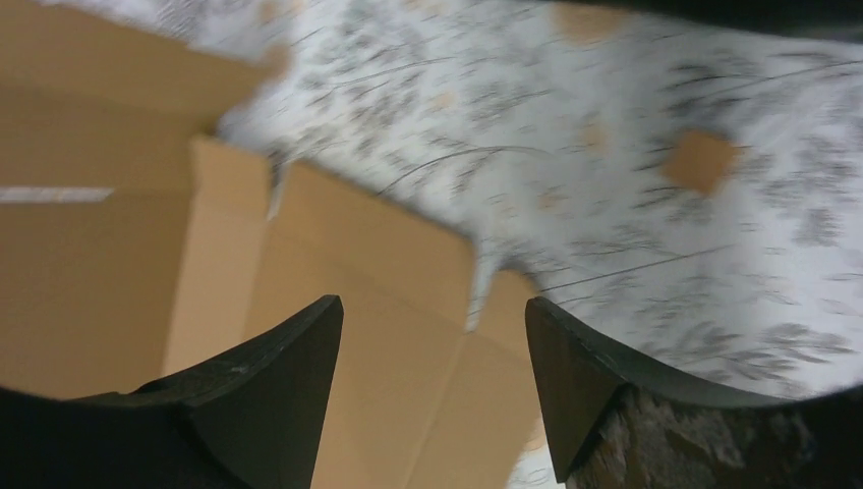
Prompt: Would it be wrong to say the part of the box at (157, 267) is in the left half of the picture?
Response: no

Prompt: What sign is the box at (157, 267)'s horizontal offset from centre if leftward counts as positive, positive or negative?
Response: positive

